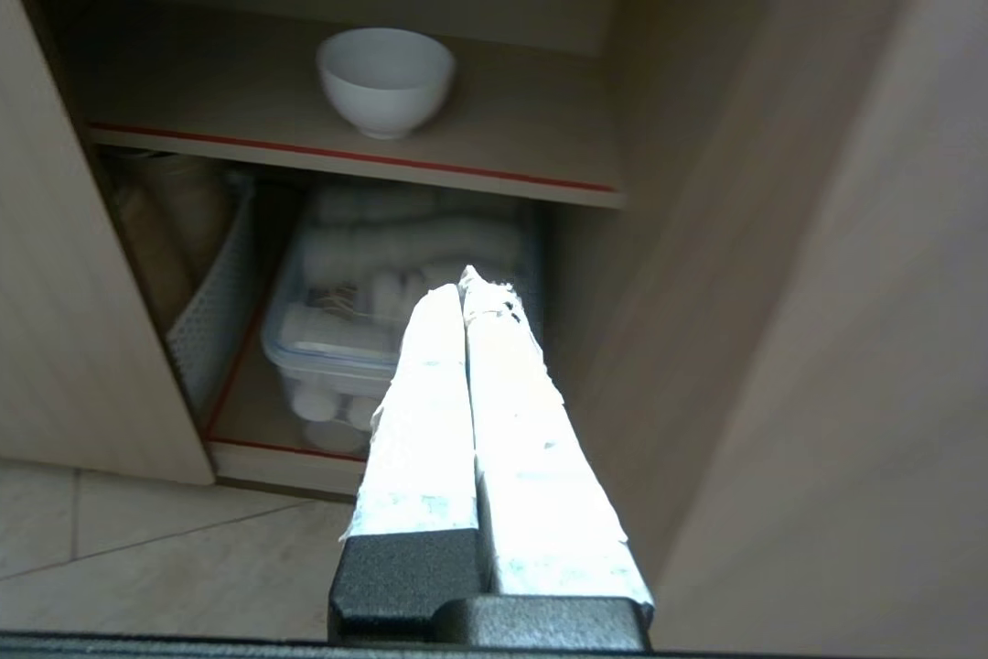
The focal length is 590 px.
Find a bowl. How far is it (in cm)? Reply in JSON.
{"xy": [385, 67], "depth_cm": 55.5}
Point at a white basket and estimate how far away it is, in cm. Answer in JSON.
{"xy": [206, 335], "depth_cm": 75.2}
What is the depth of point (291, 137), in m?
0.522
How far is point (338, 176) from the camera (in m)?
0.810
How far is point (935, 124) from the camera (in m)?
0.198
